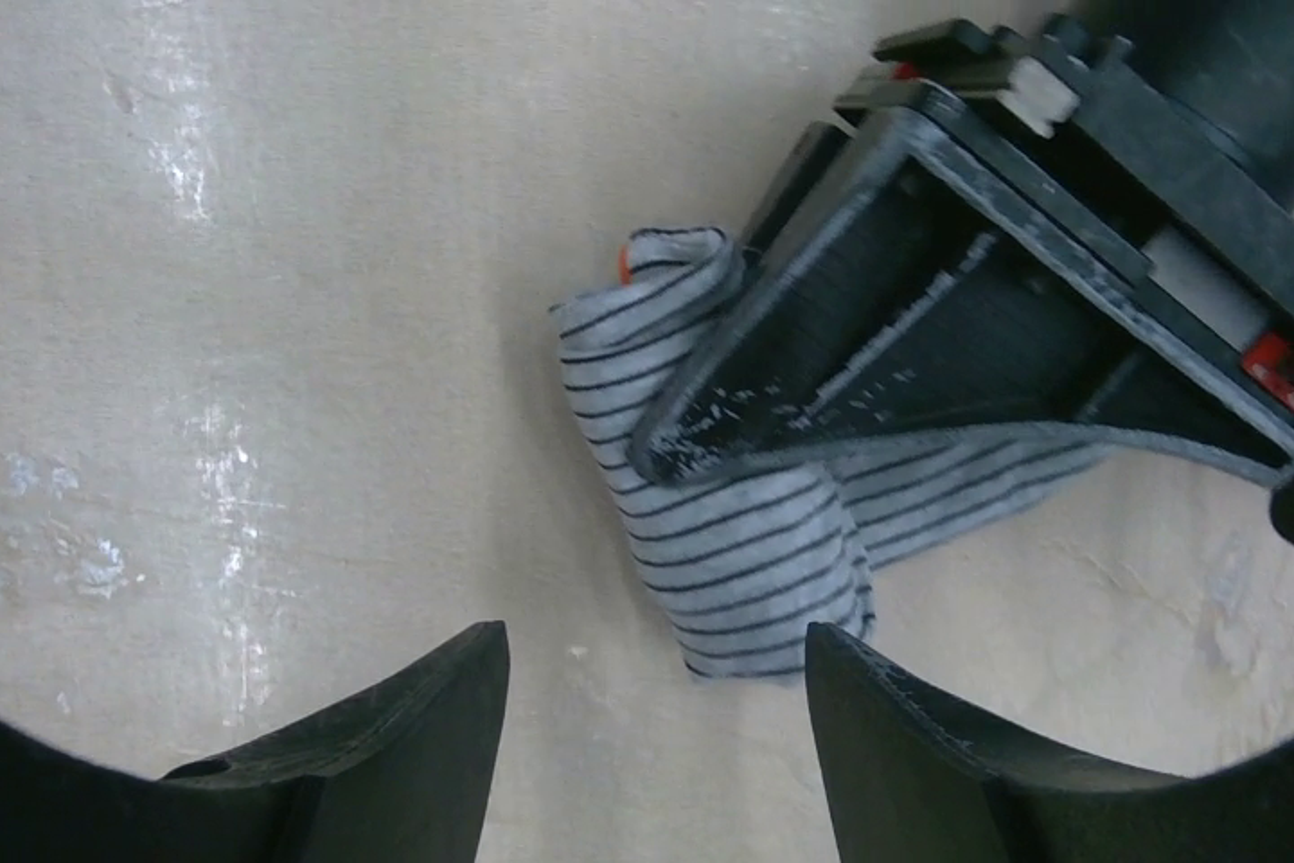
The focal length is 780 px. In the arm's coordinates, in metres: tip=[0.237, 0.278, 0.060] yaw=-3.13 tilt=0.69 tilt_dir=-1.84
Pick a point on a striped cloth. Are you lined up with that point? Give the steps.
Striped cloth: at (762, 547)
Going straight down, the gripper lands at: (610, 569)
Gap right in the picture ~ 0.026 m
Gap up in the picture ~ 0.012 m
Picture right, in the arm's axes = (cos(yaw), sin(yaw)) = (cos(-3.13), sin(-3.13)) = (-1.000, -0.012)
Picture up, in the arm's axes = (-sin(yaw), cos(yaw)) = (0.012, -1.000)
Move = gap right * picture right + gap up * picture up = 0.026 * (-1.000, -0.012) + 0.012 * (0.012, -1.000) = (-0.026, -0.012) m
Target = tip + move = (0.237, 0.278) + (-0.026, -0.012) = (0.211, 0.266) m
Length of the move = sqrt((-0.026)**2 + (-0.012)**2) = 0.029 m
Lined up (within 0.02 m)? 0.029 >= 0.02, so no
